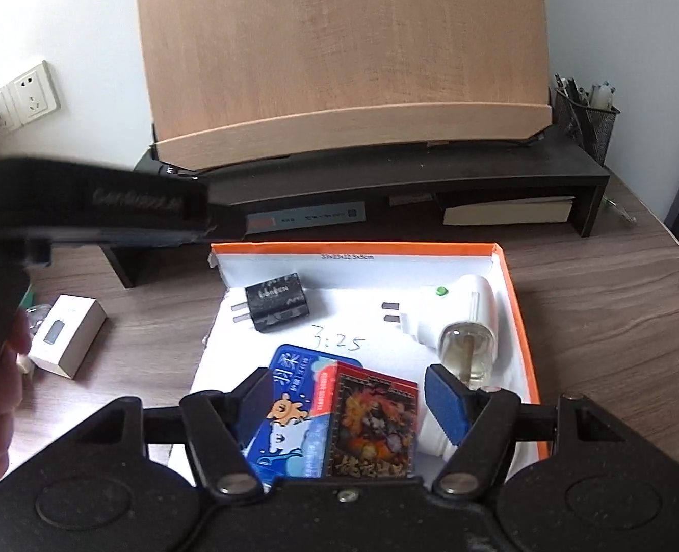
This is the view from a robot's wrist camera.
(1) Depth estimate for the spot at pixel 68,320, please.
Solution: About 287 mm.
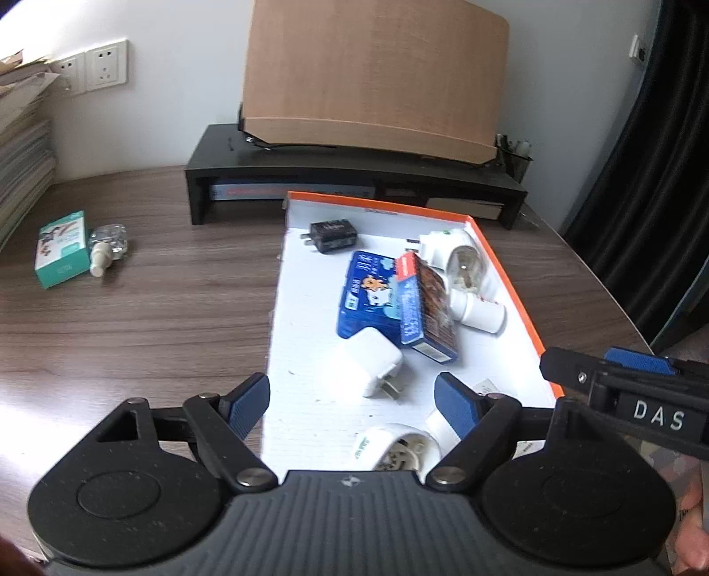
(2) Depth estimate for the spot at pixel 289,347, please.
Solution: About 273 mm.
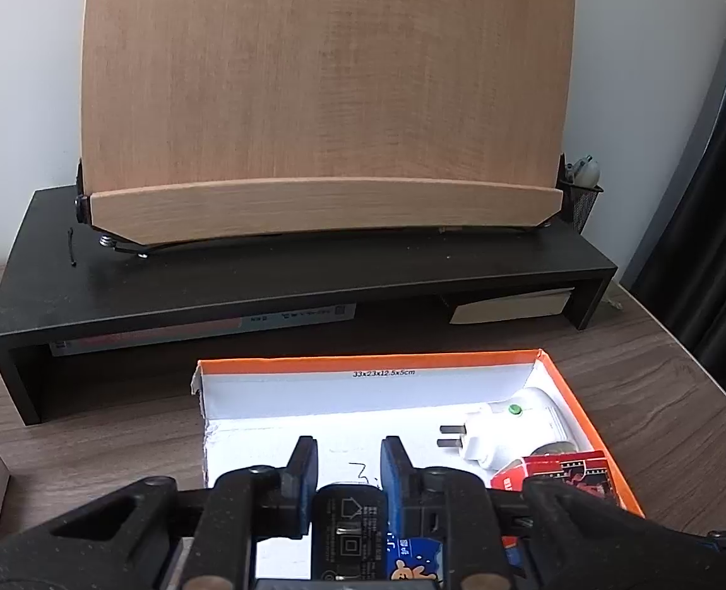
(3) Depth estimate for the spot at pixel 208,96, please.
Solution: About 265 mm.
